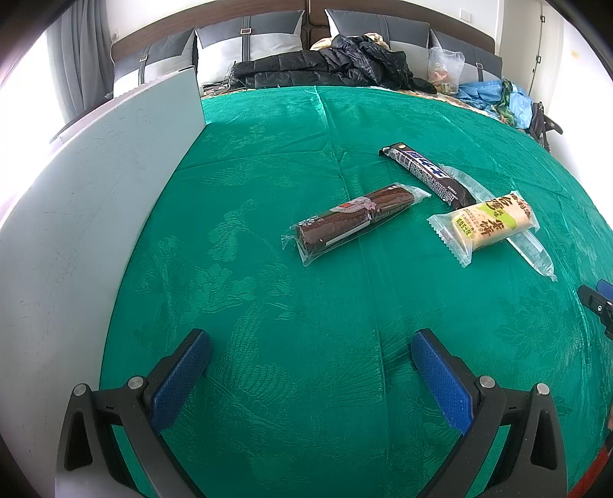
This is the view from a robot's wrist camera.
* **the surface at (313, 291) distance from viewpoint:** 0.126 m.
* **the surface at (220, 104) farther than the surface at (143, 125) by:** 0.214 m.
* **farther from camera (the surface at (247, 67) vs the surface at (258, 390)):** The surface at (247, 67).
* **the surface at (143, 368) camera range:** 0.096 m.
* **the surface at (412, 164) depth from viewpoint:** 0.183 m.
